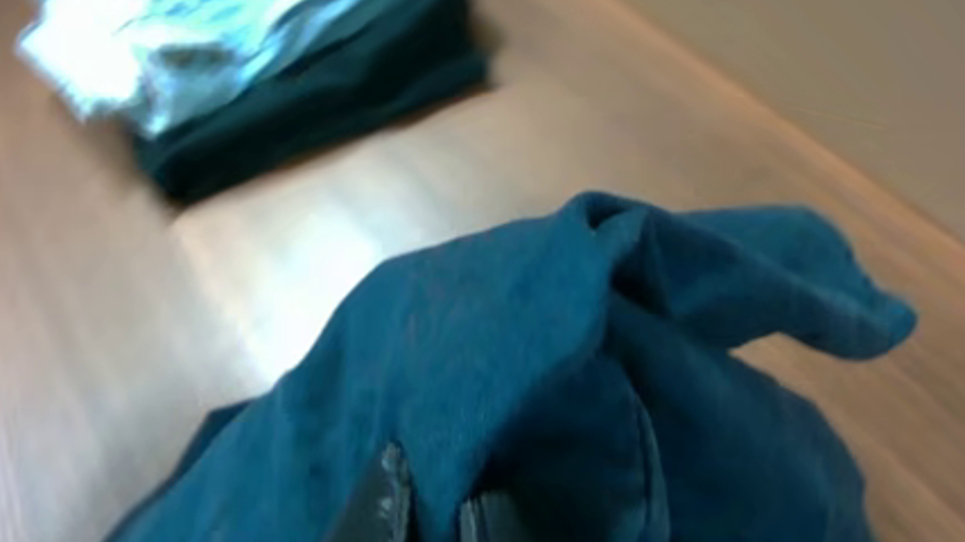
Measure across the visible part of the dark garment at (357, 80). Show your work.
Physical span ≈ 24.0 cm
Opposite edges: (166, 196), (468, 14)
Apparent span = sqrt((468 - 166)^2 + (196 - 14)^2) = 353 px
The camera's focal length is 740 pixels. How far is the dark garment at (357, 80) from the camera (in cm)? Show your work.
Distance from the camera = focal length * physical span / apparent span = 740 * 24.0 / 353 = 50.3 cm
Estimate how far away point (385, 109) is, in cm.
50.1
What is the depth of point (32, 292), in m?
0.439
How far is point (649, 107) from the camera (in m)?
0.509
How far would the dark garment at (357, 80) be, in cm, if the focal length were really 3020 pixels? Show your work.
Distance from the camera = focal length * physical span / apparent span = 3020 * 24.0 / 353 = 205.3 cm
